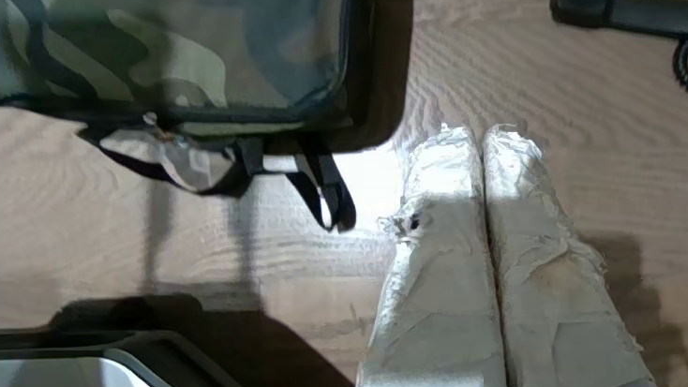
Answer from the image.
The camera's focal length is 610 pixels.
closer one (the spot at pixel (130,373), the spot at pixel (366,258)): the spot at pixel (130,373)
the spot at pixel (640,235) camera distance: 576 millimeters
camera range to the spot at pixel (1,384): 419 millimeters
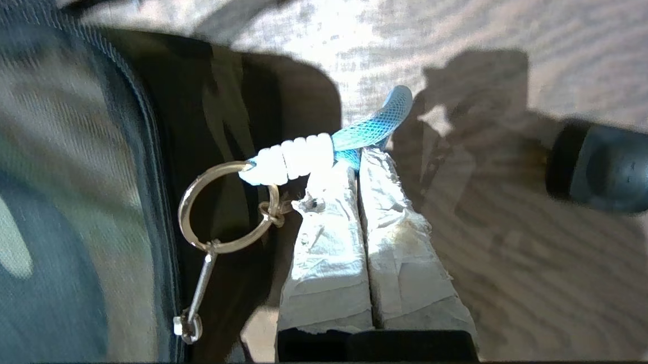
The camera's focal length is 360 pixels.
closer one (the spot at pixel (373,30), the spot at pixel (177,121)): the spot at pixel (177,121)
the spot at pixel (135,323) camera distance: 124 millimeters
camera range to the spot at pixel (132,355): 128 millimeters
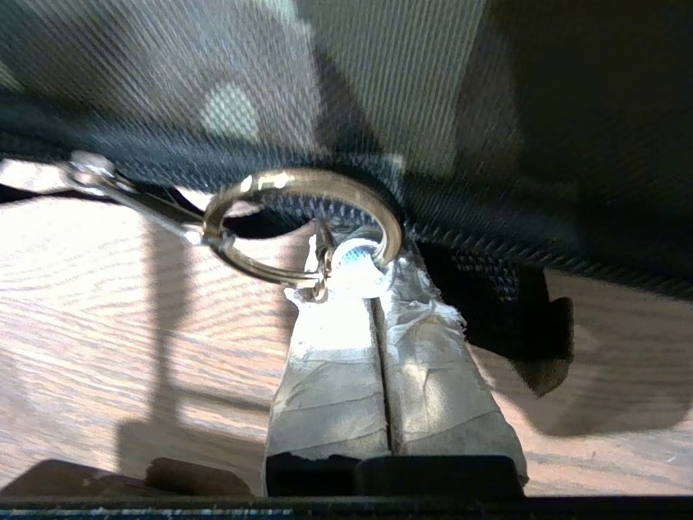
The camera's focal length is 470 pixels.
closer one (the spot at pixel (207,472), the spot at pixel (602,389)): the spot at pixel (602,389)
the spot at pixel (223,334) camera distance: 293 millimeters
camera range to the spot at pixel (105,364): 324 millimeters
